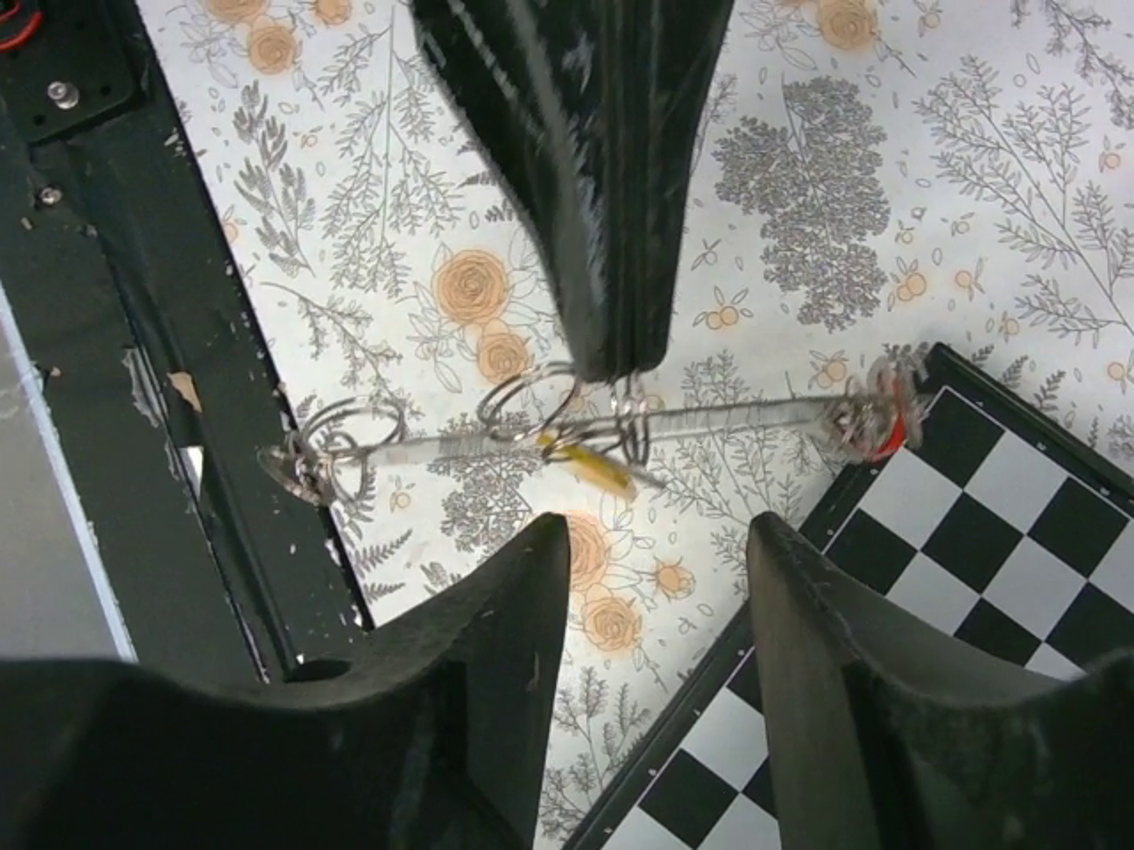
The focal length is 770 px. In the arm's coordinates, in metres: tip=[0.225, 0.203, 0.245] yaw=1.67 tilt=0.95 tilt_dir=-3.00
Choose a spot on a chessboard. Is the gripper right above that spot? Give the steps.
Chessboard: at (994, 526)
Where the gripper would land: (692, 503)
Gap right in the image ≈ 0.144 m
Gap up in the image ≈ -0.011 m
Image right, in the arm's axes = (cos(yaw), sin(yaw)) = (cos(1.67), sin(1.67)) = (-0.099, 0.995)
Image up, in the arm's axes = (-sin(yaw), cos(yaw)) = (-0.995, -0.099)
Move = gap right * image right + gap up * image up = 0.144 * (-0.099, 0.995) + (-0.011) * (-0.995, -0.099) = (-0.003, 0.144) m
Target = tip + move = (0.225, 0.203) + (-0.003, 0.144) = (0.222, 0.347) m
Length of the move = sqrt((-0.003)^2 + 0.144^2) = 0.144 m
Lined up (within 0.02 m)? 0.144 >= 0.02, so no
